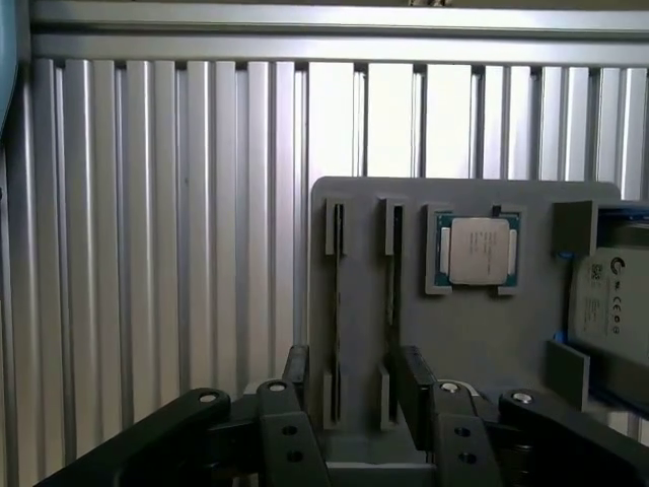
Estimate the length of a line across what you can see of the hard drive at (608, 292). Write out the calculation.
True size ≈ 10.3 cm
Edges: (608, 216), (608, 395)
Size in the image = 395 - 216 = 179 px
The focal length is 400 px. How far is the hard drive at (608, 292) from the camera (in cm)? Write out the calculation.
Depth = focal length × true size / size in the image = 400 × 10.3 / 179 = 23.0 cm
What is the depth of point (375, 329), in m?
0.267
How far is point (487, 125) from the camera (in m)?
0.270
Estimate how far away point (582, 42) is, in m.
0.269
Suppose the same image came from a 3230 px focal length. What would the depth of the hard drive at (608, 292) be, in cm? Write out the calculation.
Depth = focal length × true size / size in the image = 3230 × 10.3 / 179 = 185.9 cm
